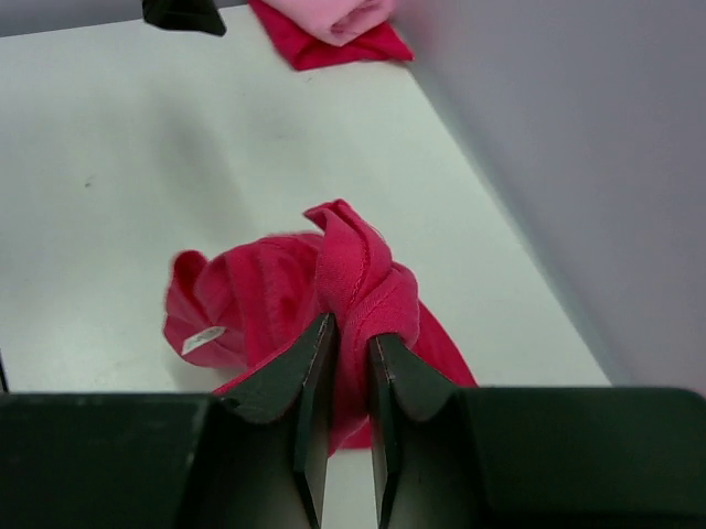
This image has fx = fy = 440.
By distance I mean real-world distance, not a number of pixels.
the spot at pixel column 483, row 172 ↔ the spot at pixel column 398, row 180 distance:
0.155 meters
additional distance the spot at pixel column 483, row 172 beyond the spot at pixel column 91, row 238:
0.184 meters
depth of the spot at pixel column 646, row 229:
0.530 meters
